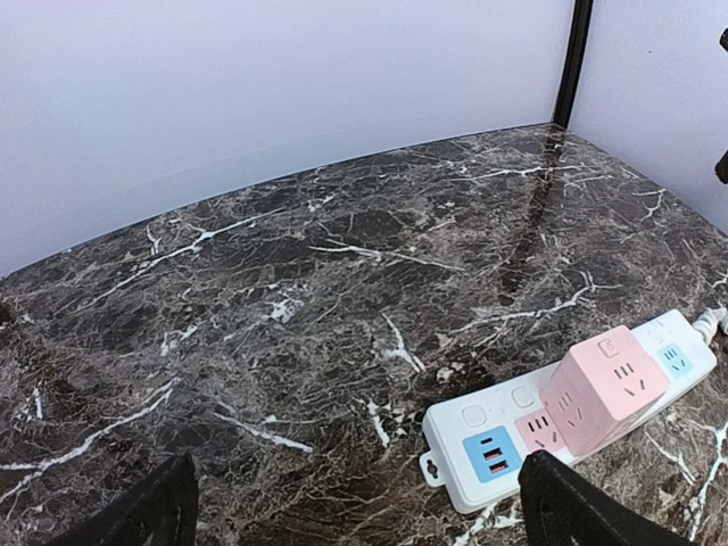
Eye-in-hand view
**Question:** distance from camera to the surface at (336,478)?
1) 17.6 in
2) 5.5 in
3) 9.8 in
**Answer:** 3)

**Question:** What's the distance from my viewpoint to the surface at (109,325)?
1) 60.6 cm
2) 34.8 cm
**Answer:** 2)

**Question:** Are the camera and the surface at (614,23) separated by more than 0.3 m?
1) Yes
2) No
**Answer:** 1)

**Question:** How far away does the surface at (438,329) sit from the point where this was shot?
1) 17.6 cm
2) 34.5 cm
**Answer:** 2)

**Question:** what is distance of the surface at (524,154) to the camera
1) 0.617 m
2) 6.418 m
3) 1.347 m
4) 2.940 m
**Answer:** 1)

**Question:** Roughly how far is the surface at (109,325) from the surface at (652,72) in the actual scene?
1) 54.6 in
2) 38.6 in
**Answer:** 2)

